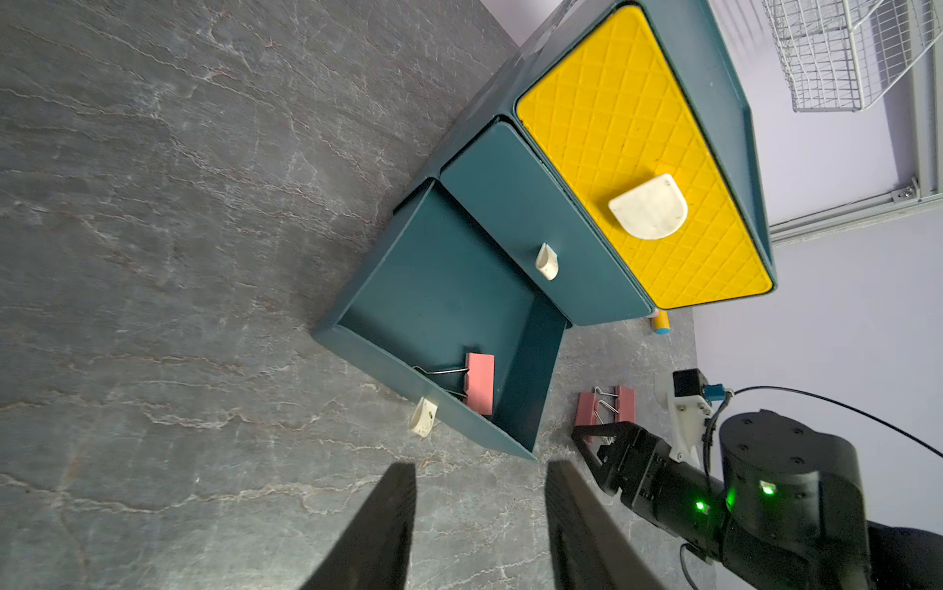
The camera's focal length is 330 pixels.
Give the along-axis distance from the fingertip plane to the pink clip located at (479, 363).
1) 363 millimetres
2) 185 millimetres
2
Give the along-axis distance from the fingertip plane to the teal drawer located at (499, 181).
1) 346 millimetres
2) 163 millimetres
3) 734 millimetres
2
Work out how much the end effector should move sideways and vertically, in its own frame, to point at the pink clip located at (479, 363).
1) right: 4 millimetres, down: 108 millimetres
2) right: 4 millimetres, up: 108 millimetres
1
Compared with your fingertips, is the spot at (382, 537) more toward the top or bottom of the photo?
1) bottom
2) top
1
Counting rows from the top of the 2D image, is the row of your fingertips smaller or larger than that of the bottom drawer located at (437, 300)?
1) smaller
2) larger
2
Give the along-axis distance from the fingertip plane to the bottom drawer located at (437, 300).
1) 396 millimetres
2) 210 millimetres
2
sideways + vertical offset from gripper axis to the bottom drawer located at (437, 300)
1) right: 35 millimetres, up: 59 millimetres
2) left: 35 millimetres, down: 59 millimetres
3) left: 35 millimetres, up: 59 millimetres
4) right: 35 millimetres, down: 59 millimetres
2
